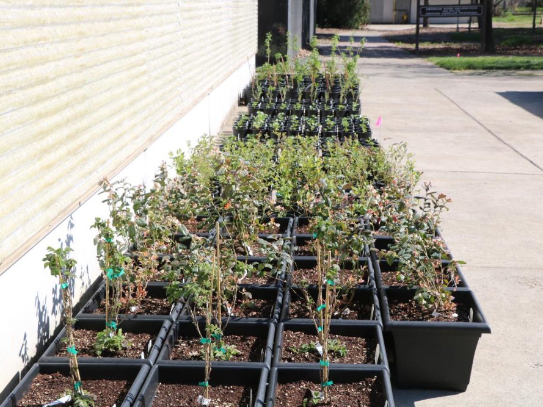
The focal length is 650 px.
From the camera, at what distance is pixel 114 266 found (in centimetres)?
305

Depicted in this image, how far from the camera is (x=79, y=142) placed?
3.50m

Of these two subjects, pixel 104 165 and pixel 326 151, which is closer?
pixel 104 165

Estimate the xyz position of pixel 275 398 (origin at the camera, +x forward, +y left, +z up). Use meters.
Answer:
(2.66, -0.02, -0.80)

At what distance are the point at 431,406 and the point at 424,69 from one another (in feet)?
52.4

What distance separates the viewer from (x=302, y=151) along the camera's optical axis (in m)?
5.70

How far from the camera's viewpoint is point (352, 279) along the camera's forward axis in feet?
11.1

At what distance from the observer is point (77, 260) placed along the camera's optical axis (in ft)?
11.4

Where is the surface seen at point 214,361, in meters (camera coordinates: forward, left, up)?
(2.87, 0.25, -0.70)

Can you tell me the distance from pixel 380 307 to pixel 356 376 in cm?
65

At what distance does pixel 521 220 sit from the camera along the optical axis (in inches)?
222

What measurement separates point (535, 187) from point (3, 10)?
555 cm

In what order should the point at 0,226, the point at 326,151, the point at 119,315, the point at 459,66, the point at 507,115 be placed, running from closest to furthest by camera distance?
1. the point at 0,226
2. the point at 119,315
3. the point at 326,151
4. the point at 507,115
5. the point at 459,66

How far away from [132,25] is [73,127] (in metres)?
1.40

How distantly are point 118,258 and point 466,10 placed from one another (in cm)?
2124

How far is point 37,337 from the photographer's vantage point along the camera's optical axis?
3.02 m

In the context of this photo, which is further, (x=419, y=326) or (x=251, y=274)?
(x=251, y=274)

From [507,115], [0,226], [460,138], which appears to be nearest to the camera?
[0,226]

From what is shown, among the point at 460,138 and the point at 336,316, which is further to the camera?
the point at 460,138

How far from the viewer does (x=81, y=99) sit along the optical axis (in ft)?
11.5

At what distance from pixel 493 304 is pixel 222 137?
4328mm

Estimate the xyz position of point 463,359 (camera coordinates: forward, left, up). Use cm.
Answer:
(317, -95, -77)

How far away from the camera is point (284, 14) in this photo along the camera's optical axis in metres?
15.6
